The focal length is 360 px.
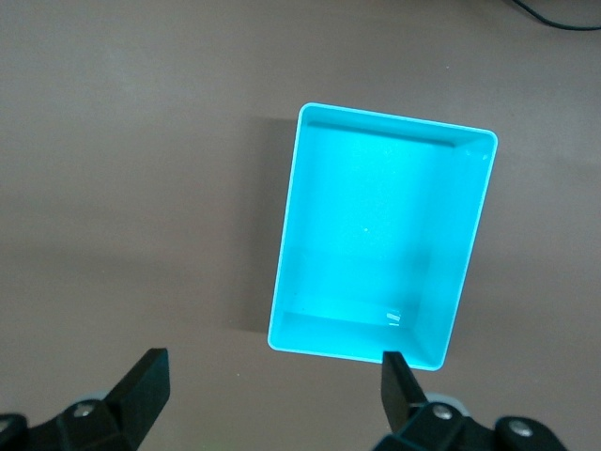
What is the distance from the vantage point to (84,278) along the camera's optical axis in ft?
1.884

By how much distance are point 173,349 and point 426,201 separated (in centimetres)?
47.1

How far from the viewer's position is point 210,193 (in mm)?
548

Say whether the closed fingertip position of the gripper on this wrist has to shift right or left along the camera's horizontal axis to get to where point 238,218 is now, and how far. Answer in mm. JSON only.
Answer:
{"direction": "left", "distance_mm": 88}

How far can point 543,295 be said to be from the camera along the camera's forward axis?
1.894ft

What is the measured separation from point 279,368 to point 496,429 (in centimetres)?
54.3

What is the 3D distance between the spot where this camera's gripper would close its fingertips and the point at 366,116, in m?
0.347

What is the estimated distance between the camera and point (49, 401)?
61.6cm

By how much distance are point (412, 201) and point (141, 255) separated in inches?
16.82

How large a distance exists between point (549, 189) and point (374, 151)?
275 millimetres

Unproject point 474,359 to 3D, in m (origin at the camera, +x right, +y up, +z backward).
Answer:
(0.285, -0.220, -0.598)

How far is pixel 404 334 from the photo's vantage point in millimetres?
570

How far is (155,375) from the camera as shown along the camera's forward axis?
13.6 centimetres

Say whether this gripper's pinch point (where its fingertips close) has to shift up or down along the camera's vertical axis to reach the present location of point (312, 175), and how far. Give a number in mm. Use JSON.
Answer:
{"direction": "up", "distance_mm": 137}

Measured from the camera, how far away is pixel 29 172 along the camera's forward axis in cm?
54.3

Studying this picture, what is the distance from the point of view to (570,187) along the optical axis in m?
0.545

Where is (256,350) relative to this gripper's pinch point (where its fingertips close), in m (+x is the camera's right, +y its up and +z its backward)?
(-0.065, -0.144, -0.433)

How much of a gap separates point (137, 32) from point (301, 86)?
0.243 meters

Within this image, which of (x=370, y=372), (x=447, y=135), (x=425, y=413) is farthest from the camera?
(x=370, y=372)

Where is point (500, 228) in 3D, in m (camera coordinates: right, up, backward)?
(0.304, -0.003, -0.557)

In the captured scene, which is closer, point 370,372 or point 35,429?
point 35,429

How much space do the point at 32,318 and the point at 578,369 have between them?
0.907m

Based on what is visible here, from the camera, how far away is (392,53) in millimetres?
511

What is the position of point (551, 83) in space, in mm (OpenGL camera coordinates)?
(358, 207, -518)

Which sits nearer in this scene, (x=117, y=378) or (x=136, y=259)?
(x=136, y=259)

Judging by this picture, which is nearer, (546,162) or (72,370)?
(546,162)

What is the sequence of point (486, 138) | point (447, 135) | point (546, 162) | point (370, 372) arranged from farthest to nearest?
point (370, 372), point (546, 162), point (447, 135), point (486, 138)
